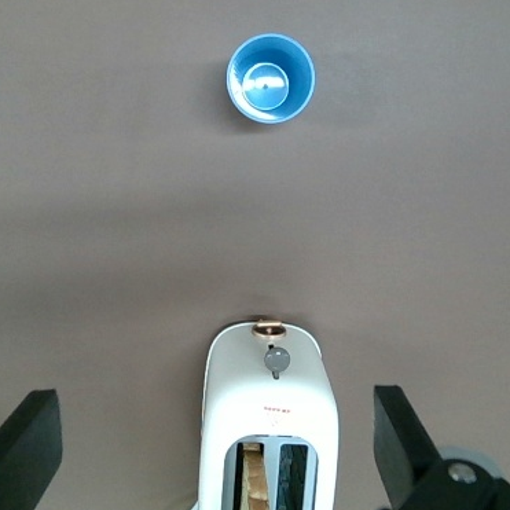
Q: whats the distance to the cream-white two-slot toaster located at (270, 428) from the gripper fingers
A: 36.0 centimetres.
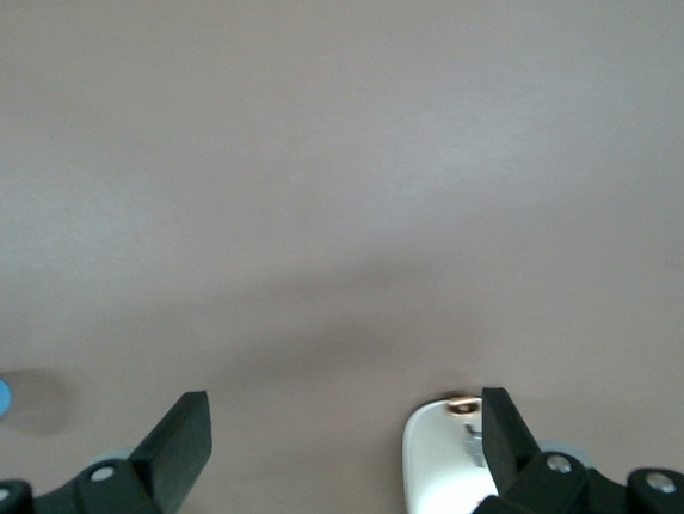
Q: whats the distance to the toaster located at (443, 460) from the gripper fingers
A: 31.9 centimetres.
